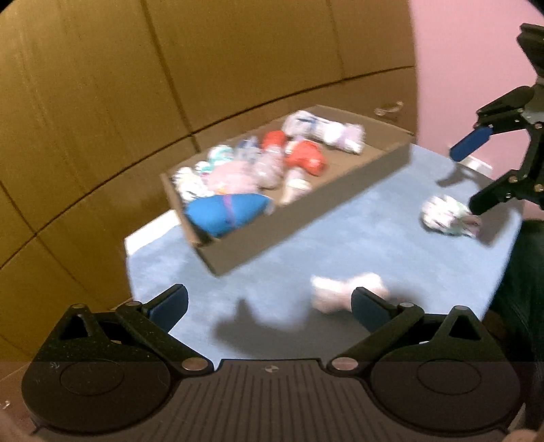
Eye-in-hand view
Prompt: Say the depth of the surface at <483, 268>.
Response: Approx. 17.9 cm

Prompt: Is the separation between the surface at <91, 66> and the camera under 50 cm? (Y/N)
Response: Y

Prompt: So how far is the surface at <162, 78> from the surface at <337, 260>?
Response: Approx. 34.2 cm

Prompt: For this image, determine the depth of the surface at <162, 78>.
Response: Approx. 29.9 cm

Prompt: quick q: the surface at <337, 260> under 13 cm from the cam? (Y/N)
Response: N

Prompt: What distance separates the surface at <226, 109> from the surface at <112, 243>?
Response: Approx. 30.8 cm

